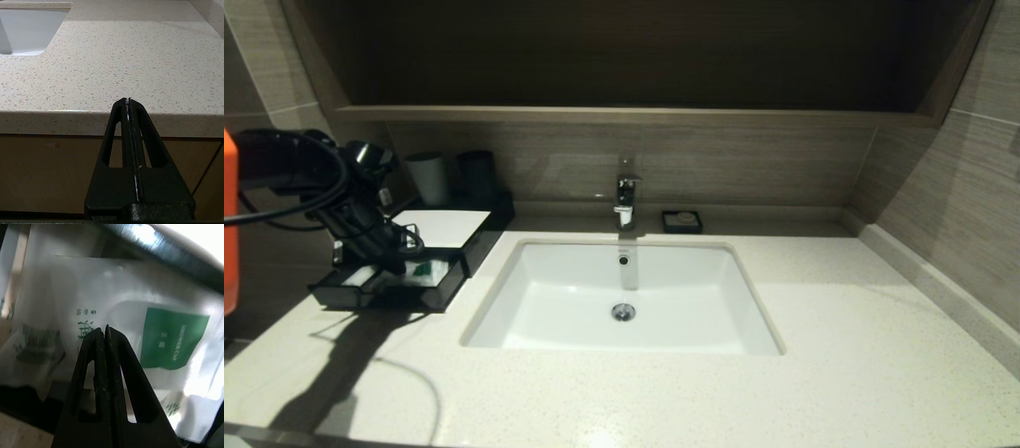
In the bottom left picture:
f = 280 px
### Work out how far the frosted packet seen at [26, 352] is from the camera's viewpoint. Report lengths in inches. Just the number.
5.5

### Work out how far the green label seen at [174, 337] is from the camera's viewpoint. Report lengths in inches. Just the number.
5.4

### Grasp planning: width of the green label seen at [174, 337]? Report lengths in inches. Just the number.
1.1

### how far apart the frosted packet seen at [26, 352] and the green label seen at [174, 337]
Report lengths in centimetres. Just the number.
7.4

